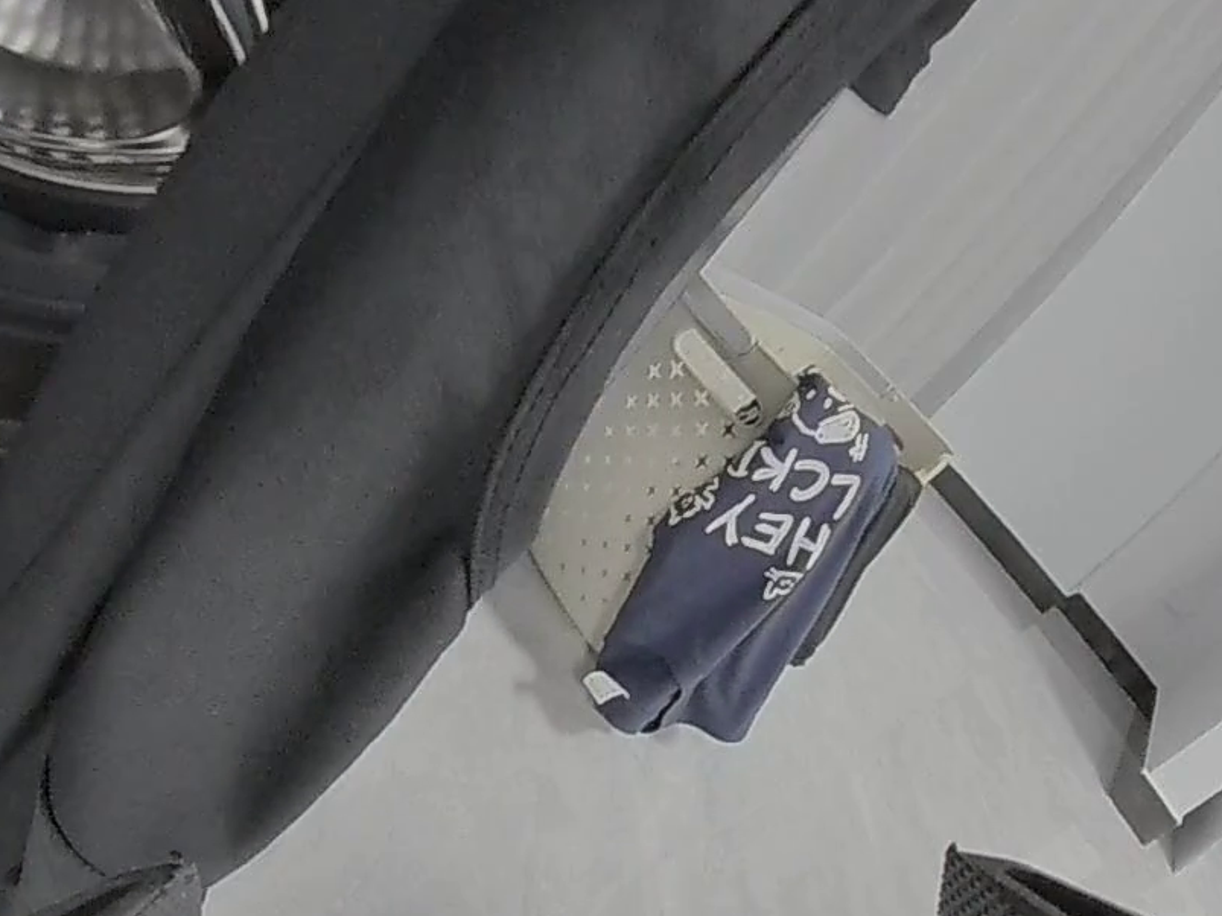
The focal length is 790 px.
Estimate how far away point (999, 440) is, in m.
2.214
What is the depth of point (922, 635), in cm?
141.1
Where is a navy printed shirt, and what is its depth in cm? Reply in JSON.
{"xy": [761, 589], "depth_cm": 63.5}
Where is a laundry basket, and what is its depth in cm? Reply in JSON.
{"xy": [646, 448], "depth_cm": 73.7}
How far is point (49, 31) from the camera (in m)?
0.401
